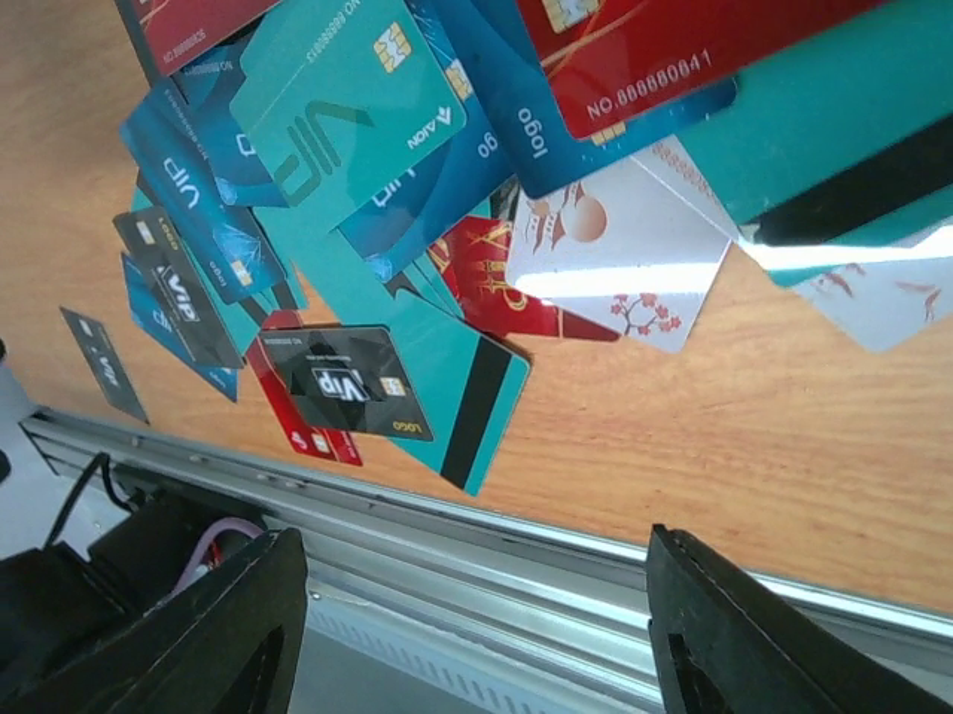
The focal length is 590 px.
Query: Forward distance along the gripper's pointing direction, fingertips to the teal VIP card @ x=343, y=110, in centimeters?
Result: 11.4
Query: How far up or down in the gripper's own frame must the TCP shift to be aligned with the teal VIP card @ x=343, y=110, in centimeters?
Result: up by 6.1
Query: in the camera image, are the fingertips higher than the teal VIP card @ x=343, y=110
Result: No.
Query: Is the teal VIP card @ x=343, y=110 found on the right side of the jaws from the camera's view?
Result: No.
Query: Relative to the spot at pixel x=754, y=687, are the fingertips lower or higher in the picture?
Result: Higher.
